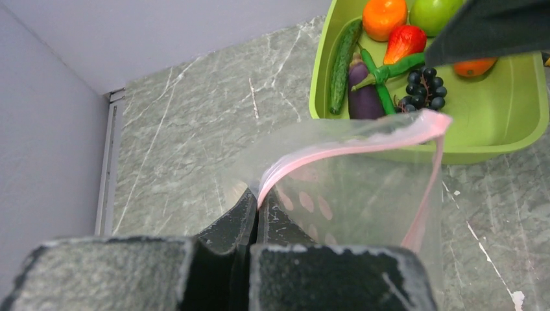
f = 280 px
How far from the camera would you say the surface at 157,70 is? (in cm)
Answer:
63.4 cm
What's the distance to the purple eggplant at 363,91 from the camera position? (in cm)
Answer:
42.3 cm
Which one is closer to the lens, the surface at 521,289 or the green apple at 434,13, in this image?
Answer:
the surface at 521,289
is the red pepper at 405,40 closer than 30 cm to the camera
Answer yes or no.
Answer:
no
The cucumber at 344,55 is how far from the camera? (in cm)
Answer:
47.7 cm
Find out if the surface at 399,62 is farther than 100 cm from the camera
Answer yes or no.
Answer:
no
